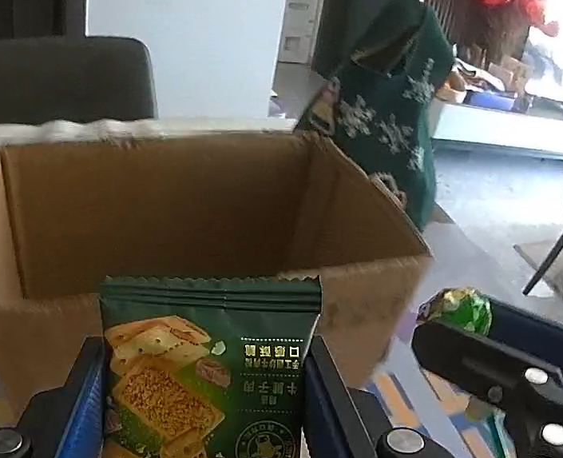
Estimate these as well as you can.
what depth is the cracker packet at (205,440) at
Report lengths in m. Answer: Approx. 0.100 m.
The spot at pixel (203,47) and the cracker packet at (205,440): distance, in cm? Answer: Approx. 145.9 cm.
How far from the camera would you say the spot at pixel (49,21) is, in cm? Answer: Approx. 130.3 cm.
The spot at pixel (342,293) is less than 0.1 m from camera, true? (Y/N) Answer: N.
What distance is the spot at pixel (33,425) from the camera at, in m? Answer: Approx. 0.082 m.
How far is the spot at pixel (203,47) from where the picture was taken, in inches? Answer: Approx. 55.6 in.
